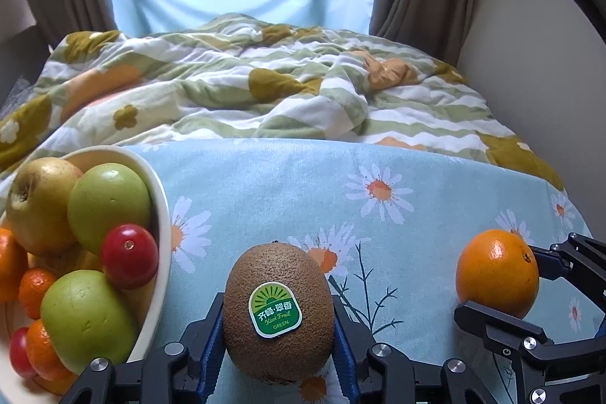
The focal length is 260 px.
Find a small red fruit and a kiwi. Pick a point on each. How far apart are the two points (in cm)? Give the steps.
Small red fruit: at (129, 255), depth ~ 9.8 cm
Kiwi: at (291, 356), depth ~ 8.7 cm
Difference across the image ~ 7.7 cm
Depth difference = 9.8 - 8.7 = 1.1 cm
Distance = sqrt(difference across the image**2 + depth difference**2) = sqrt(7.7**2 + 1.1**2) = 7.8 cm
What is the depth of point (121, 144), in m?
0.48
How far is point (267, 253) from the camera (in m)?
0.11
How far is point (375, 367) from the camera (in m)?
0.07
